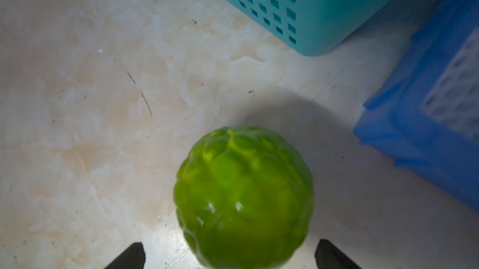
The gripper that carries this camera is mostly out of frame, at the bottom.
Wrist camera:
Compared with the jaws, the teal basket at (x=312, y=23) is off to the right.
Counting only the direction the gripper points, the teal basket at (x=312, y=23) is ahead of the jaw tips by 5 centimeters.
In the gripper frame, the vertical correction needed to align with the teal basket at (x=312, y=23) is 10 centimeters up.
